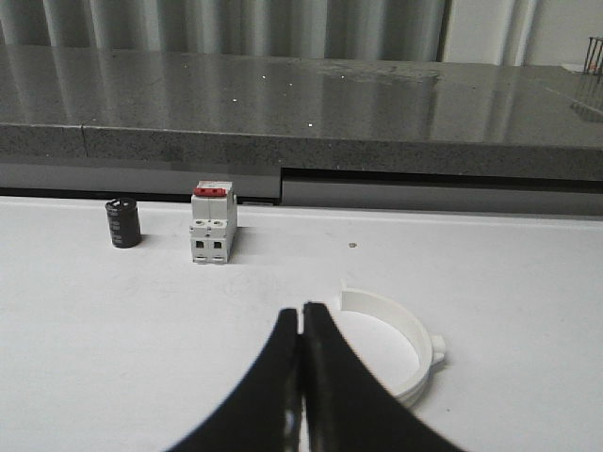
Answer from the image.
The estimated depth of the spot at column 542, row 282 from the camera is 0.465m.
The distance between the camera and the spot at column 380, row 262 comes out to 0.487m.
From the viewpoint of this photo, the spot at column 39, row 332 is 0.376m away.
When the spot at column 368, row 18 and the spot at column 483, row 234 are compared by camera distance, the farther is the spot at column 368, row 18.
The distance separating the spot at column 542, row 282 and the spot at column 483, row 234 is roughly 0.096m.
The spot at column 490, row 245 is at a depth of 0.528m.
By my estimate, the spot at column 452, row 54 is 1.052m from the camera.
